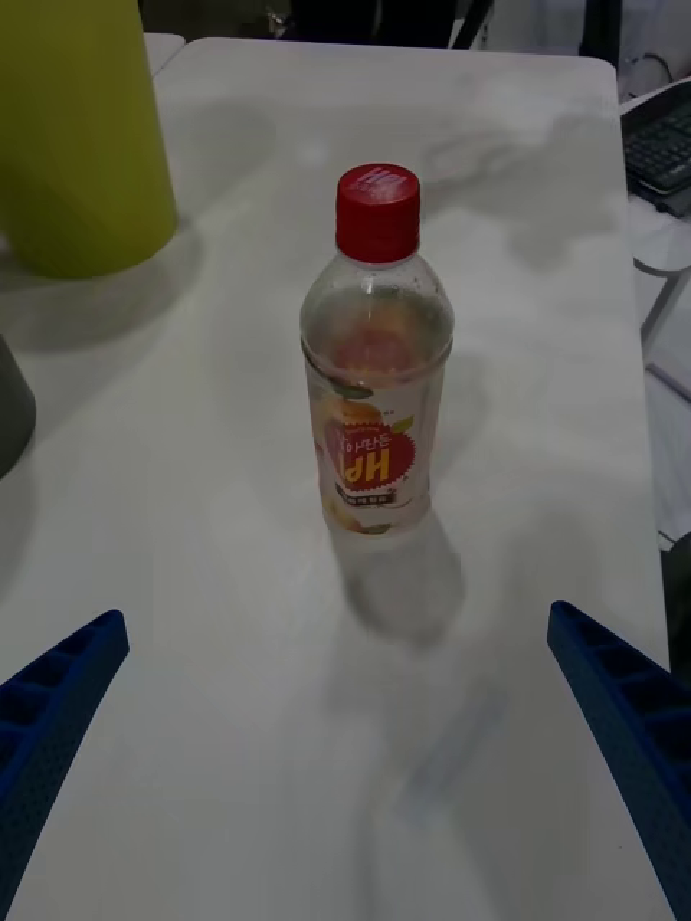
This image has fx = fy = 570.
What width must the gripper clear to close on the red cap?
2.9 cm.
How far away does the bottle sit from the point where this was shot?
22.9 cm.
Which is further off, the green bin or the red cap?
The green bin.
